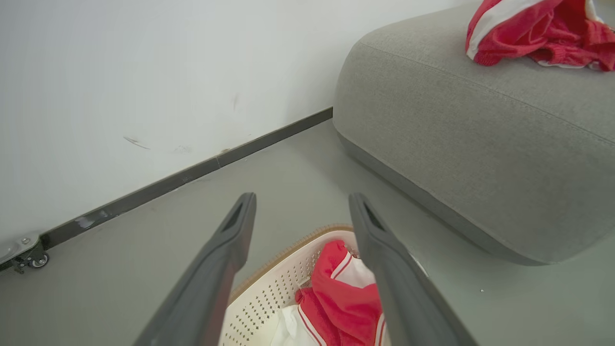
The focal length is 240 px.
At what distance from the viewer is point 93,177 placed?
0.554 metres

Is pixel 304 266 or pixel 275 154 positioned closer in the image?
pixel 304 266

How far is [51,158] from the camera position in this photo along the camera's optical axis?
0.479 m

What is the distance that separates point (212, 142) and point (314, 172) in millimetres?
323

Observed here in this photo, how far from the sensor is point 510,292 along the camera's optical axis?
47.7 centimetres

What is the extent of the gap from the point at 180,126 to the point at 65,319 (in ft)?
1.628

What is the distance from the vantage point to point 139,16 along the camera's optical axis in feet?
1.425

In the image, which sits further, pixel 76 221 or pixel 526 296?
pixel 76 221

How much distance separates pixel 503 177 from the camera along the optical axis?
14.32 inches

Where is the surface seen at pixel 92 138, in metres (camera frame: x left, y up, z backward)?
(0.486, 0.101, -0.506)

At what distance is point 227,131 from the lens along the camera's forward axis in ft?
2.301

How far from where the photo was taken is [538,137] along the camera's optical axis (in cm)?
31.5

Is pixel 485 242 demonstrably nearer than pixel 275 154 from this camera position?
Yes

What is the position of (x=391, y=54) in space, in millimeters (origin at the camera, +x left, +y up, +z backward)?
(-172, 262, -466)

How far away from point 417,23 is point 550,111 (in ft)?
1.114

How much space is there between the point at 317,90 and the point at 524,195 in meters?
0.649

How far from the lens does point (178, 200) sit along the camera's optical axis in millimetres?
670
